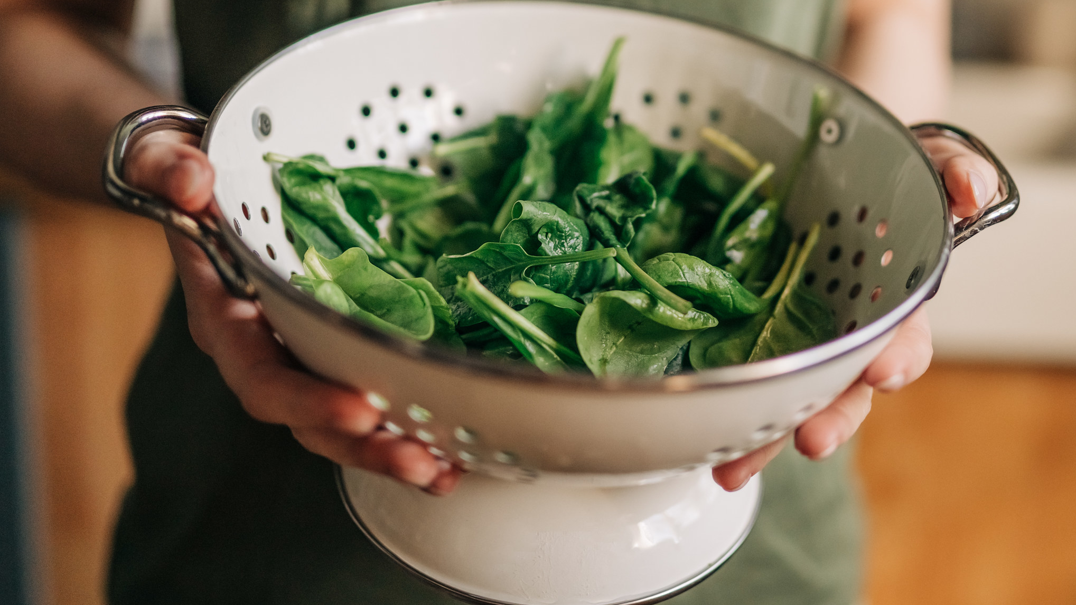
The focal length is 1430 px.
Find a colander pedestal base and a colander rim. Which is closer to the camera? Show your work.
Colander pedestal base: at (555, 537), depth ≈ 47.3 cm
Colander rim: at (588, 381), depth ≈ 37.7 cm
Compare the depths: 37.7 < 47.3
Closer to the camera: colander rim
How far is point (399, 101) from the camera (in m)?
0.569
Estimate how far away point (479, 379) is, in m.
0.381
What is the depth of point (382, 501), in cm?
50.2
